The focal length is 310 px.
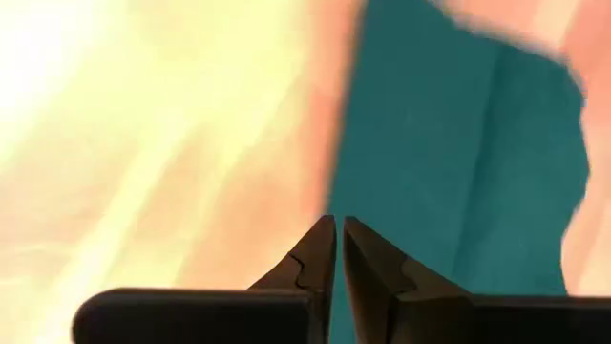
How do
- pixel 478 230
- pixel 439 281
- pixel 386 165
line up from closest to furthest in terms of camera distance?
1. pixel 439 281
2. pixel 386 165
3. pixel 478 230

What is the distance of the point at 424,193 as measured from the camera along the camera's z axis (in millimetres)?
209

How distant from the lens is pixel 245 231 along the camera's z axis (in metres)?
0.16

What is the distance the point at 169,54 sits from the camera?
0.476ft

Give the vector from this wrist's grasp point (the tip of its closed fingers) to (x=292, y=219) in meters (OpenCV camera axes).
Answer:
(-0.019, 0.006, 0.065)

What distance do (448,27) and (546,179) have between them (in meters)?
0.16

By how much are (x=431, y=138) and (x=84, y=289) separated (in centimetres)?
21.2

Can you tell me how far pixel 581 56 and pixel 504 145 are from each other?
0.12 meters

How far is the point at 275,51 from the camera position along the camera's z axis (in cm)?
16.4

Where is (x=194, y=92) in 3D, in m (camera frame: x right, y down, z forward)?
(-0.056, -0.041, 0.150)

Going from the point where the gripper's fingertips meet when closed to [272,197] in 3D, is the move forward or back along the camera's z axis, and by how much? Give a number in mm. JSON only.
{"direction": "forward", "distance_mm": 59}

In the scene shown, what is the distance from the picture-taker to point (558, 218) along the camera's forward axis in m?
0.27

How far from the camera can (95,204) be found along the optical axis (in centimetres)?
13.8

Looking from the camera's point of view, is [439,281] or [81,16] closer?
[439,281]

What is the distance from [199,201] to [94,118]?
58 millimetres

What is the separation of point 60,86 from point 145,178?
51 mm

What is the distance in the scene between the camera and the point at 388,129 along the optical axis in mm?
194

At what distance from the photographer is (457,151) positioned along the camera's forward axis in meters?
0.22

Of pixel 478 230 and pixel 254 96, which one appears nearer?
pixel 254 96

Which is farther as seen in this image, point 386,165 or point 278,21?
point 386,165

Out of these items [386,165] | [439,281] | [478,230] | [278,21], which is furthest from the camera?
[478,230]

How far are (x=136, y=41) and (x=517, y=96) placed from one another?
25.9 cm

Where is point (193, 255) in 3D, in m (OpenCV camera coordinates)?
(-0.058, 0.040, 0.155)

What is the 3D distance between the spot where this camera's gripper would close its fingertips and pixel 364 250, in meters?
0.03

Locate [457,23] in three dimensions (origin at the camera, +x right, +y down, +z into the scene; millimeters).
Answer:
(102, -104, 209)

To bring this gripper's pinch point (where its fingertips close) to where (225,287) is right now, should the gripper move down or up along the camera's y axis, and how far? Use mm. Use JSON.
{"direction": "down", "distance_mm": 40}

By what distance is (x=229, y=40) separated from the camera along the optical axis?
0.507 feet
